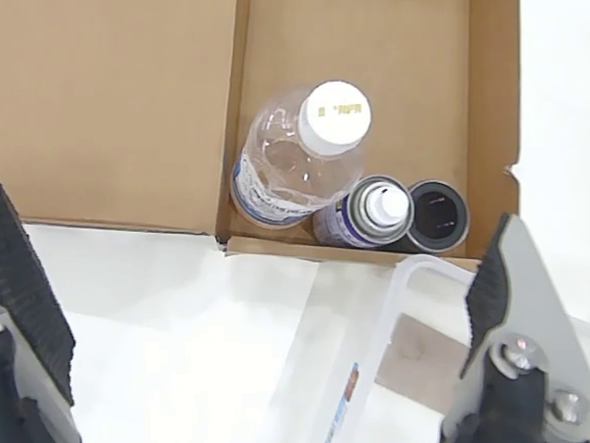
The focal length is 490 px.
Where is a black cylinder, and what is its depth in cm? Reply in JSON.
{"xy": [438, 218], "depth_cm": 34.1}
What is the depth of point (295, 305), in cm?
38.5
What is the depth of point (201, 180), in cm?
32.0
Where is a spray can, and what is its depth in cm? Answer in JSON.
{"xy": [367, 213], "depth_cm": 29.5}
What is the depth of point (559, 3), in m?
0.463
